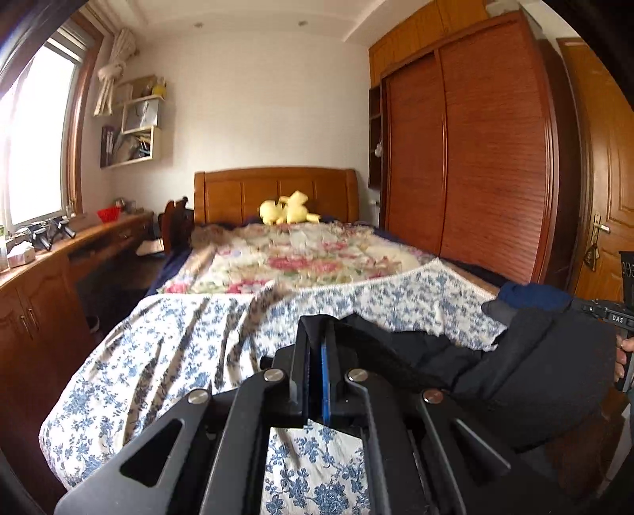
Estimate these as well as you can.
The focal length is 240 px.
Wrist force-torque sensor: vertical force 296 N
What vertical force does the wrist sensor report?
296 N

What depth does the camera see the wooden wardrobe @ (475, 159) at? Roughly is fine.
3 feet.

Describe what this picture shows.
A gripper reaches over a bed with floral covers and dark clothing in a bedroom with wooden furniture and a bright window.

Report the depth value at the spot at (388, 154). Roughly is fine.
6 feet.

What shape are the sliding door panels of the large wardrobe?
They are tall rectangles.

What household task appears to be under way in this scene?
Handling clothes or bedding on a bed

